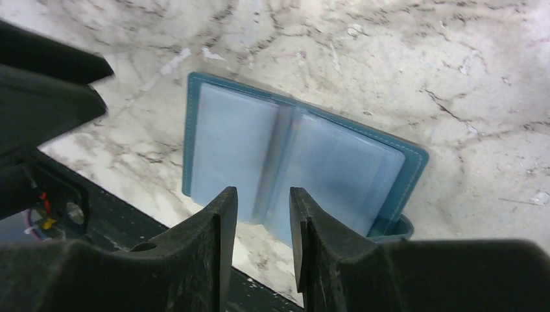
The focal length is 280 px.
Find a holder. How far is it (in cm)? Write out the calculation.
Location: (227, 143)
Opposite edges: (184, 140), (404, 206)
Span in pixels = √((404 - 184)² + (206 - 140)²) = 230 px
Real span ≈ 15.5 cm
Depth = focal length × real span / span in pixels = 280 × 15.5 / 230 = 18.9 cm
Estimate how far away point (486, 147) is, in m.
0.145
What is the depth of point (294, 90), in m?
0.179
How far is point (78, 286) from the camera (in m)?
0.035
